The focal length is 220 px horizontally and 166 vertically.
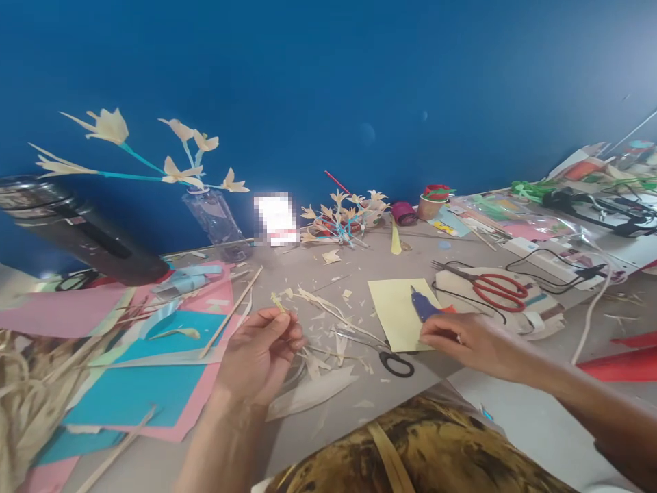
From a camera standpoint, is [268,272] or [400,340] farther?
[268,272]

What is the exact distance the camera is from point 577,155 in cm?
73.4

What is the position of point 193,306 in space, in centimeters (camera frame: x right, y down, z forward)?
(-24.1, 14.3, 40.6)

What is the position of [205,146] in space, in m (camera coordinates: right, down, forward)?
(-0.147, -0.162, 0.270)

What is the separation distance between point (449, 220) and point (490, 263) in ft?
0.725

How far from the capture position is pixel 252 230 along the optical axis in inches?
18.53

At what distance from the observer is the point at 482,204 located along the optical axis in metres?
0.710

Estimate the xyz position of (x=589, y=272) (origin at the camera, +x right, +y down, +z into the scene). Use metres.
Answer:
(0.546, 0.073, 0.417)

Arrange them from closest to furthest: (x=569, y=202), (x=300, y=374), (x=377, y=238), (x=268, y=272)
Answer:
(x=300, y=374) → (x=268, y=272) → (x=377, y=238) → (x=569, y=202)

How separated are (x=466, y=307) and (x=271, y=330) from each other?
13.80 inches

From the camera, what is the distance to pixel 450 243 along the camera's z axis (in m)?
0.557

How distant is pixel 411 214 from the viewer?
594mm

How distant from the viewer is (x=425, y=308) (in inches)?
15.40

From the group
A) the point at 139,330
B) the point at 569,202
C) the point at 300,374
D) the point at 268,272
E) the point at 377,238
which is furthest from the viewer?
the point at 569,202

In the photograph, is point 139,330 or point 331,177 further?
point 331,177

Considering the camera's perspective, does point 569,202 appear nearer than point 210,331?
No

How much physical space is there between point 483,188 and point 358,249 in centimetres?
64.7

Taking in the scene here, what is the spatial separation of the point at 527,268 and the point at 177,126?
0.746 metres

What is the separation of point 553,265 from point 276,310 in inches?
24.28

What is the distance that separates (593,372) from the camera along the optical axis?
658 mm

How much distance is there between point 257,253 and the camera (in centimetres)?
52.5

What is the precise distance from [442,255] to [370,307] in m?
0.264

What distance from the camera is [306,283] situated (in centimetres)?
45.0
